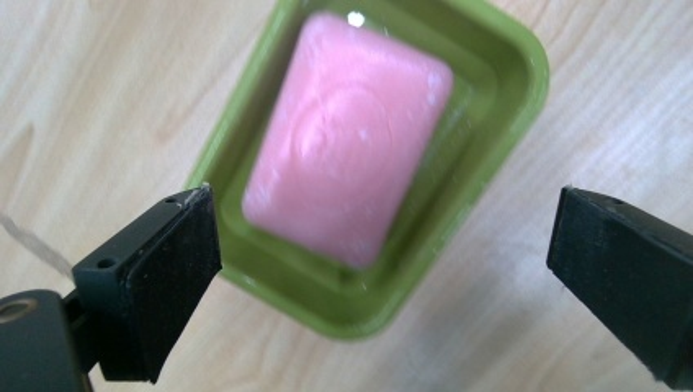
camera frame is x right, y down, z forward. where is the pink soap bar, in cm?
(0.6, -3.3, 11.3)

